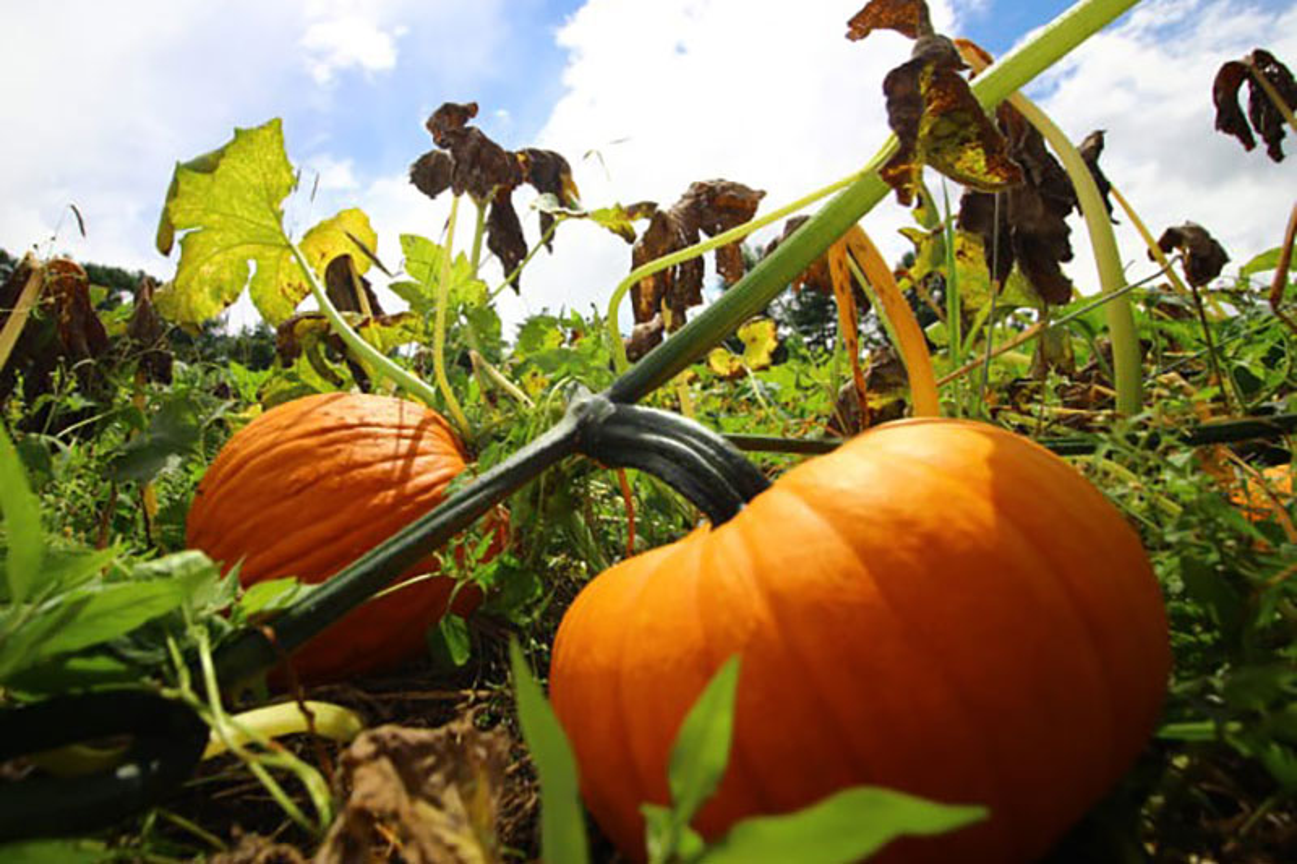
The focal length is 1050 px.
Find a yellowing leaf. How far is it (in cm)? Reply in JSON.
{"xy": [232, 230], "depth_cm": 105.5}
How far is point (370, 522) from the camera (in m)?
0.894
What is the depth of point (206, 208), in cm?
101.1
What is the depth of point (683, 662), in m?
0.525
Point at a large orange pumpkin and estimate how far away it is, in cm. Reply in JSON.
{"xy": [881, 644], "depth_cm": 49.9}
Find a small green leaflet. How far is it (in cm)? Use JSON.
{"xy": [837, 829], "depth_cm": 35.8}
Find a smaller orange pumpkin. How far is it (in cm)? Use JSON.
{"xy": [336, 514], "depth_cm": 89.5}
